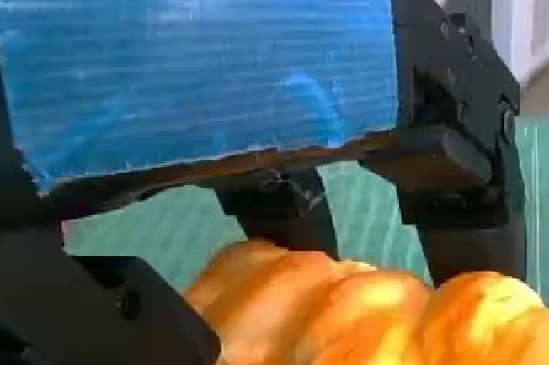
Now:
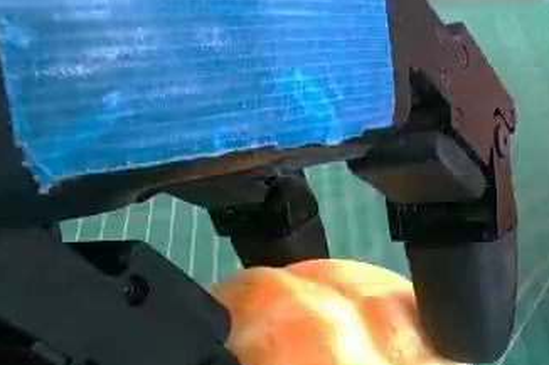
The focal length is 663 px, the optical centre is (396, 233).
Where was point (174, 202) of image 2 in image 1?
out of view
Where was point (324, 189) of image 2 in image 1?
out of view
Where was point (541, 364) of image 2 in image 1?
out of view
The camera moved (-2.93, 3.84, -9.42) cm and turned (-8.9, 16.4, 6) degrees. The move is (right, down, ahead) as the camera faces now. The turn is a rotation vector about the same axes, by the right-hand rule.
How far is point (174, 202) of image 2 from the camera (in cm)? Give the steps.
Match in image 1: out of view, so can't triangulate
Depth by eye ≈ 31.1 cm
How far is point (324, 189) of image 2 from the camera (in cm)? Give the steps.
Match in image 1: out of view, so can't triangulate
Depth by eye ≈ 32.4 cm
